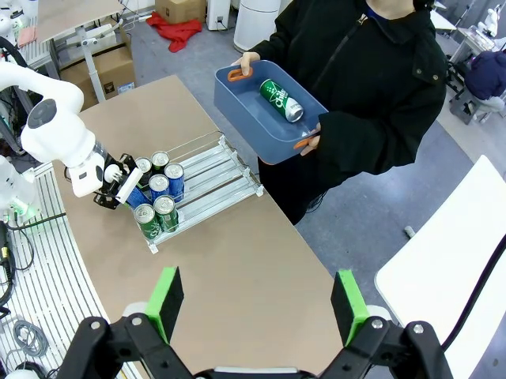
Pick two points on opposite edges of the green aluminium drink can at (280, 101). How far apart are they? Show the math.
Physical span ≈ 5.1 cm
Opposite edges: (274, 108), (287, 94)
Span in pixels = sqrt((287 - 274)^2 + (108 - 94)^2) = 19 px
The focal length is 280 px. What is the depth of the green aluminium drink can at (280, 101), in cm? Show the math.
Distance = focal length * physical span / span in pixels = 280 * 5.1 / 19 = 75.2 cm
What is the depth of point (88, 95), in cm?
183.9
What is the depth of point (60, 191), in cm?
78.9
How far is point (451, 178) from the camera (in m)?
2.290
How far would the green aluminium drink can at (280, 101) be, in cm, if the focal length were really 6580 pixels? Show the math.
Distance = focal length * physical span / span in pixels = 6580 * 5.1 / 19 = 1766.2 cm
